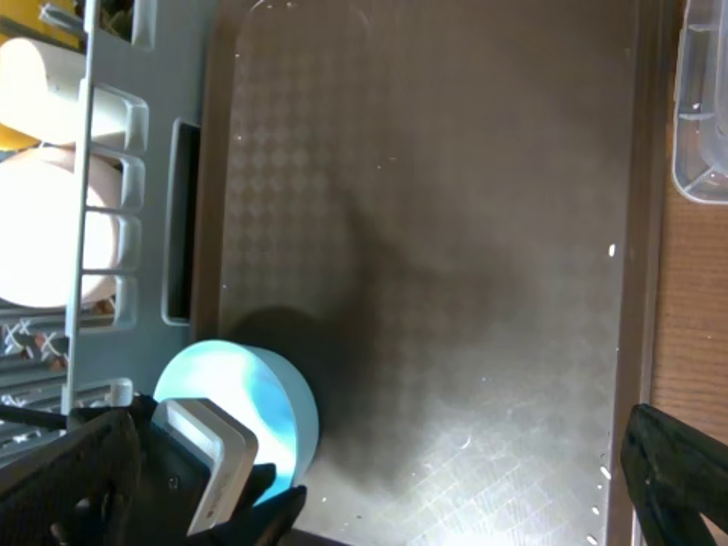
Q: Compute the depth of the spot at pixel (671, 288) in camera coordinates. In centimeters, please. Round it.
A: ~25 centimetres.
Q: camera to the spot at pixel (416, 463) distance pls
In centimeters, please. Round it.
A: ~31 centimetres.
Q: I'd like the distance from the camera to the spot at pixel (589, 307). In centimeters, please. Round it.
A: ~27 centimetres.
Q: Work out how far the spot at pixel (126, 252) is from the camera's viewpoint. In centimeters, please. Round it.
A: ~33 centimetres.
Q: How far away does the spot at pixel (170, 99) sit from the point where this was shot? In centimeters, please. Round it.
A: ~35 centimetres.
